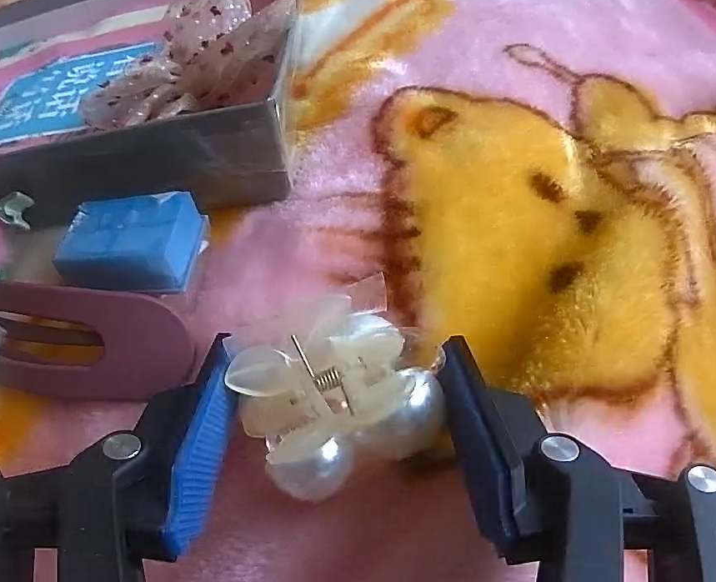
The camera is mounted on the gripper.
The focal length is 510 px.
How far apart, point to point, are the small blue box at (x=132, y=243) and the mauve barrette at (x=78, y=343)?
34 mm
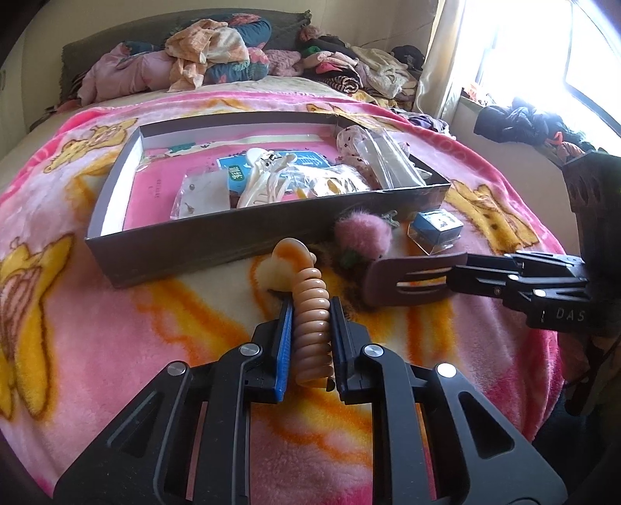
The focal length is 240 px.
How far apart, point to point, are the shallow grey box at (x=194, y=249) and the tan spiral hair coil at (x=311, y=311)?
71 mm
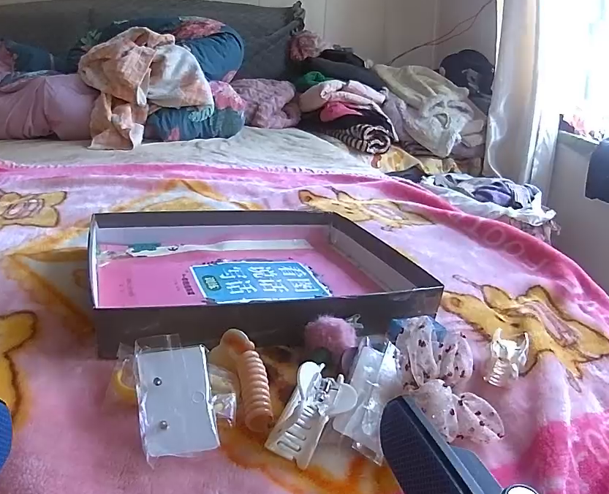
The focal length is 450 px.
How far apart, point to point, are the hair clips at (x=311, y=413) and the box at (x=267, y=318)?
96 mm
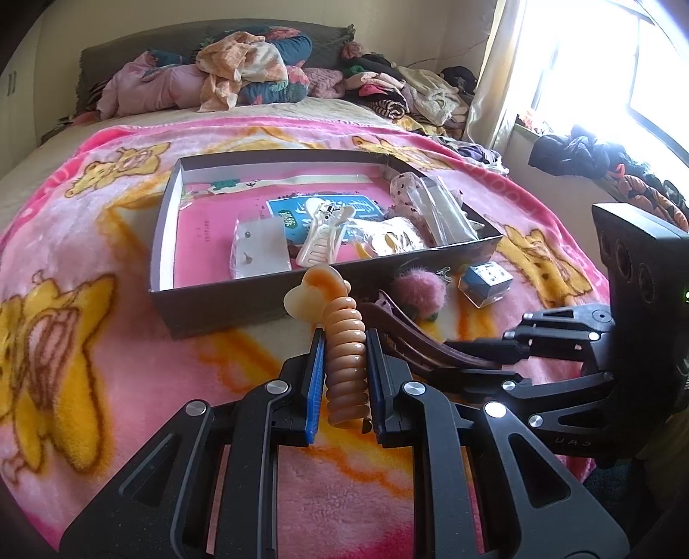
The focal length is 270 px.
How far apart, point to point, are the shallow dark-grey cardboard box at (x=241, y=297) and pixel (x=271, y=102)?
1147 mm
